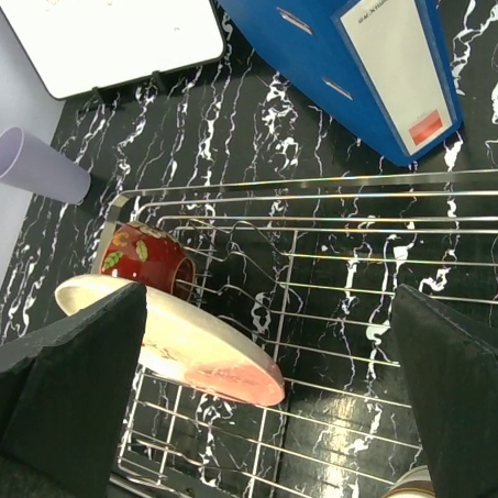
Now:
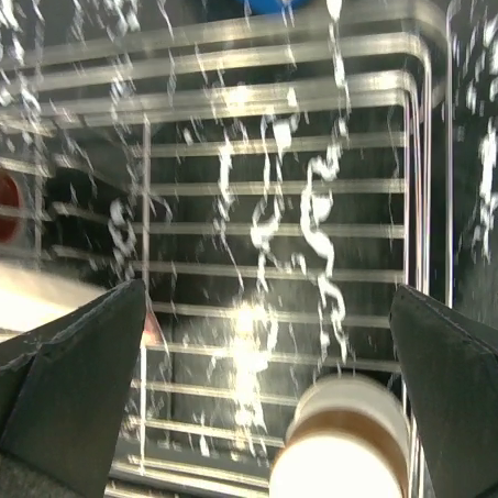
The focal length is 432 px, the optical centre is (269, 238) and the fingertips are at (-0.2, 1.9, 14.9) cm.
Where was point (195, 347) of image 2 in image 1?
[306, 421]
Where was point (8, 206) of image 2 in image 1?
[185, 281]
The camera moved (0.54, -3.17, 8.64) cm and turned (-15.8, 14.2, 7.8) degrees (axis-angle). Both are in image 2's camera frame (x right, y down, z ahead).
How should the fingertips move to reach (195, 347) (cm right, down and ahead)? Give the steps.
Same point in image 1: (306, 421)
Lens distortion: small
Without the rotation = (306, 421) rotated by (15.8, -14.2, -7.8) degrees = (214, 293)
Shift in y = 293 − 347 = -54 px
Pixels from centre = 293 − 238 = 55 px
Depth = (focal length × move down − pixels from centre × move ahead) ÷ shift = (432 × (-3.17) − 55 × 8.64) ÷ (-54) = (-1369.44 − 475.2) ÷ (-54) = -1844.64 ÷ (-54) = 34.2 cm
Right of the camera = (x − centre x) × depth ÷ focal length = (195 − 269) × 34.2 ÷ 432 = -5.9 cm
Down from the camera = (y − centre y) × depth ÷ focal length = (347 − 238) × 34.2 ÷ 432 = 8.6 cm
From the fingertips = (right, down, depth) − fingertips = (-5.9, 8.6, 34.2) − (-0.2, 1.9, 14.9) = (-5.7, 6.7, 19.3) cm
Is that point where the fingertips would close? no
